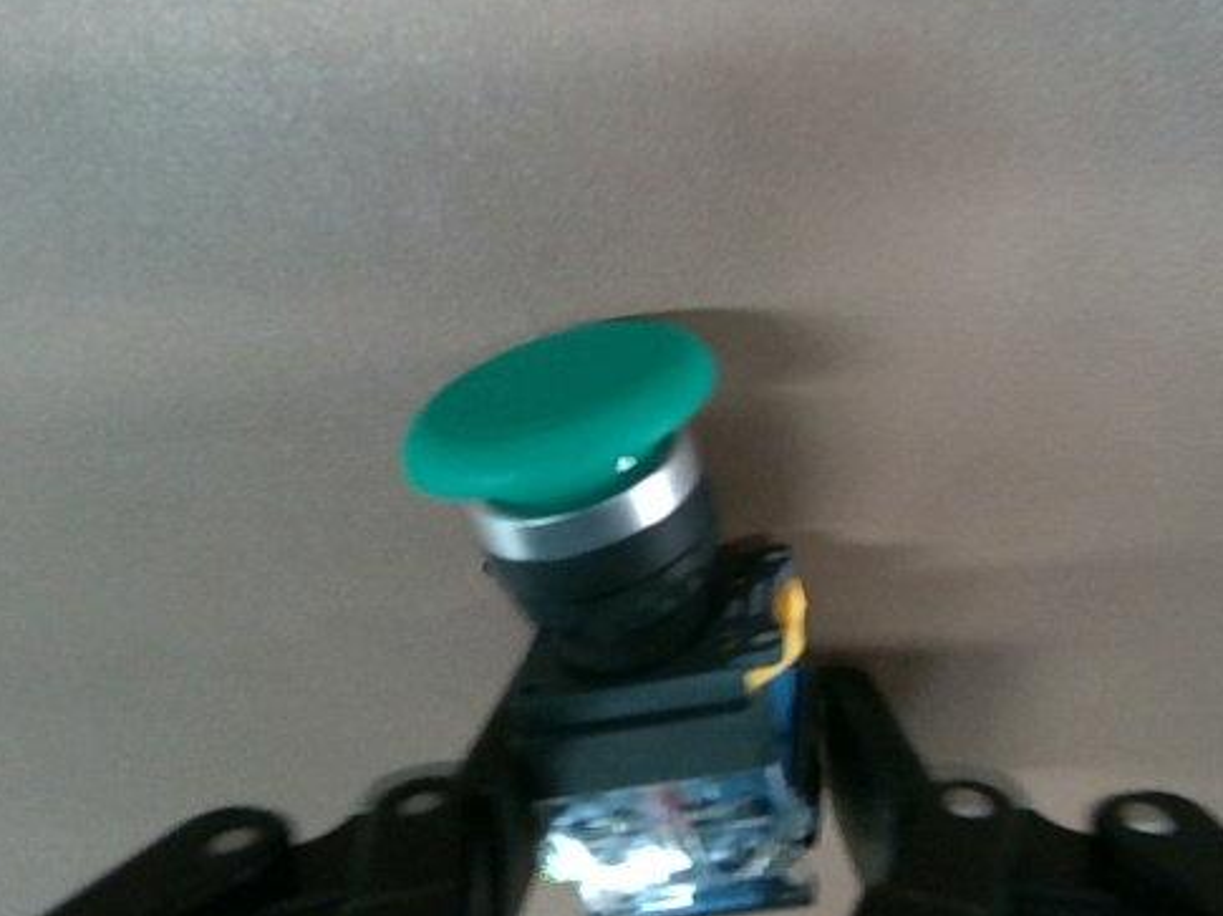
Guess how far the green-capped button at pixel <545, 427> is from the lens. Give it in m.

around 0.113 m

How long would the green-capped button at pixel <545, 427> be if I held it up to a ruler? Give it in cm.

around 3.8 cm

